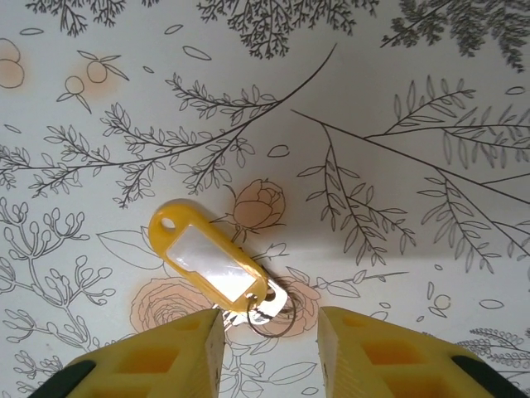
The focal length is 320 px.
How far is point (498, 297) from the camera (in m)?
0.112
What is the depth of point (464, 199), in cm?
10.4
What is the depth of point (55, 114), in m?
0.107
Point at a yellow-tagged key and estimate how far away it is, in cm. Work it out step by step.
Location: (211, 265)
Edge pixels: (155, 212), (272, 319)
Span in pixels = sqrt((272 - 155)**2 + (319 - 212)**2) = 159 px
Real span ~ 5.8 cm
Depth = focal length * real span / span in pixels = 320 * 5.8 / 159 = 11.7 cm
